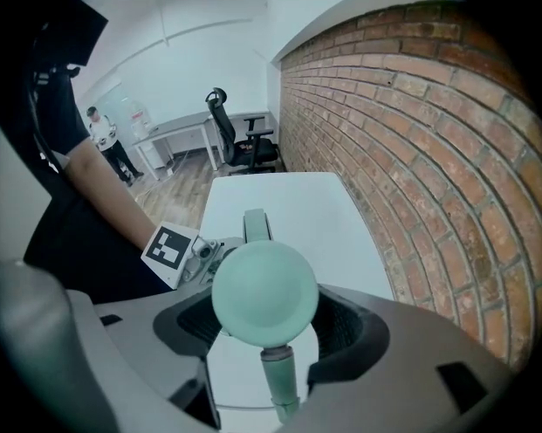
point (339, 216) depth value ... 457 mm.
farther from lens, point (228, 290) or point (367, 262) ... Point (367, 262).
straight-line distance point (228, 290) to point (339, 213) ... 493 mm.
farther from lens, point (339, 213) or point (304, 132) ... Point (304, 132).
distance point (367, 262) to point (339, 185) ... 356 mm.
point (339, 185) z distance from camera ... 562 mm.
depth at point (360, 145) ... 417 mm.
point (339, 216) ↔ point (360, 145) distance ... 291 mm.
